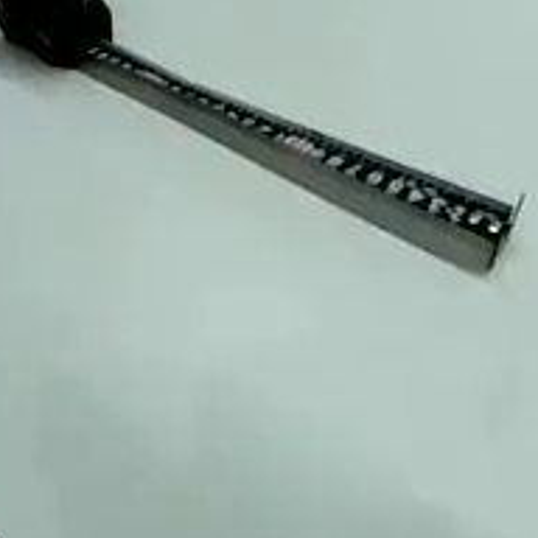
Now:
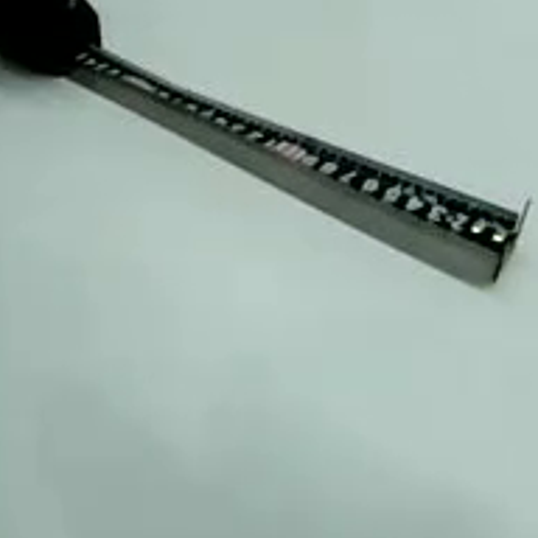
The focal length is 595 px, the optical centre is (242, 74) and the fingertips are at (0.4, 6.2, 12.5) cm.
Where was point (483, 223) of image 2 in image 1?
[480, 215]
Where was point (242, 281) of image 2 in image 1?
[252, 266]
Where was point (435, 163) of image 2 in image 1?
[434, 159]
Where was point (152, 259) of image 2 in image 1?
[165, 243]
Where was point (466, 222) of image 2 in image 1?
[464, 214]
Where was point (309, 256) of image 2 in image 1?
[311, 246]
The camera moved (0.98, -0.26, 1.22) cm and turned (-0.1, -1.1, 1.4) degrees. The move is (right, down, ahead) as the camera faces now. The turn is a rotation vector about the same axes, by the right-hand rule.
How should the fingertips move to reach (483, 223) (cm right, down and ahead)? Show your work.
Same point in image 1: (480, 215)
Lens distortion: too large to triangulate
Depth by eye ≈ 20.1 cm
Right of the camera ≈ 8.9 cm
Down from the camera ≈ 5.5 cm
From the fingertips = (right, down, depth) - fingertips = (8.9, 5.5, 20.1) - (0.4, 6.2, 12.5) = (8.5, -0.7, 7.6) cm
Between the fingers? no
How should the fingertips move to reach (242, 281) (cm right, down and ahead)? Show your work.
Same point in image 1: (252, 266)
Lens distortion: small
With the camera's turn undone = (252, 266) rotated by (0.1, 1.1, -1.4) degrees = (268, 265)
Disparity in x = 268 - 242 = 26 px
Pixels from centre = 268 - 242 = 26 px
Depth = (focal length * move right - pixels from centre * move ahead) / disparity = (595 * 0.98 - 26 * 1.22) / 26 = (583.1 - 31.72) / 26 = 551.38 / 26 = 21.2 cm
Right of the camera ≈ 0.0 cm
Down from the camera ≈ 7.7 cm
From the fingertips = (right, down, depth) - fingertips = (0.0, 7.7, 21.2) - (0.4, 6.2, 12.5) = (-0.4, 1.5, 8.7) cm
Between the fingers? no
